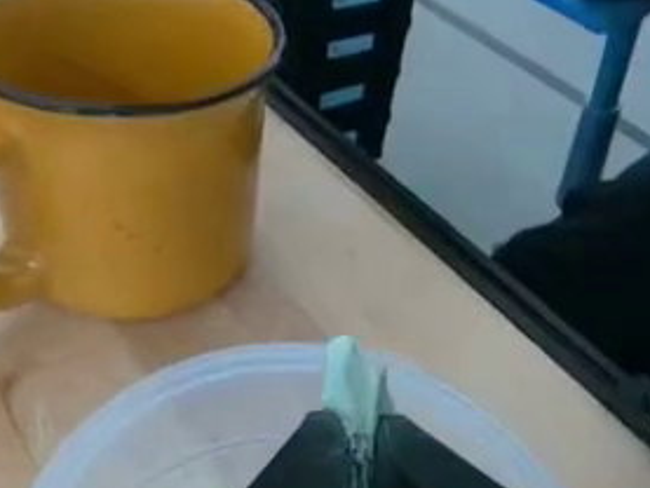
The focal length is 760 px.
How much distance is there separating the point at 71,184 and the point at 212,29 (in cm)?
8.6

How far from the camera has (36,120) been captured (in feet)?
0.73

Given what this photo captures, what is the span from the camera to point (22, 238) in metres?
0.26

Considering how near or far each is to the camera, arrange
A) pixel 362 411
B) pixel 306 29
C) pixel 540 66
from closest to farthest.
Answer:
1. pixel 362 411
2. pixel 306 29
3. pixel 540 66

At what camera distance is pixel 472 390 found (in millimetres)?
277

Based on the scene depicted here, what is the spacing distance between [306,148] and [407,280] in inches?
3.93

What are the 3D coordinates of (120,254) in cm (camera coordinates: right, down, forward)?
(-7.0, 0.4, 25.9)

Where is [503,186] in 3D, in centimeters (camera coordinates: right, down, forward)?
(42.2, -13.3, 186.0)

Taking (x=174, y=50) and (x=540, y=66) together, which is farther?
(x=540, y=66)

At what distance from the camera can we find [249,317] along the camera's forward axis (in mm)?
291

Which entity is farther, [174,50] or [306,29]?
[306,29]

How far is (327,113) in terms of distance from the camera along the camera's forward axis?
0.65 metres

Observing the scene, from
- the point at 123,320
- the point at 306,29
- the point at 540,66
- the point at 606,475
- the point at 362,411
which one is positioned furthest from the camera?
the point at 540,66

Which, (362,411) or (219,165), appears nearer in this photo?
(362,411)

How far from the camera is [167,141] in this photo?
0.23 meters

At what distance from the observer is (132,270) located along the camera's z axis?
0.27 meters

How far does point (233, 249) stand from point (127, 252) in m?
0.05

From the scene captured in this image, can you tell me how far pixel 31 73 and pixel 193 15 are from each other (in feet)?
0.21

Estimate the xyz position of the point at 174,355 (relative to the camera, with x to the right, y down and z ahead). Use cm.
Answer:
(-5.5, 4.1, 27.2)

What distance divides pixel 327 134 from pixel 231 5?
0.400 ft

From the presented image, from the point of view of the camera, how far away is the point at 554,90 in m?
2.27

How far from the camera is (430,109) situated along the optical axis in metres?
2.10
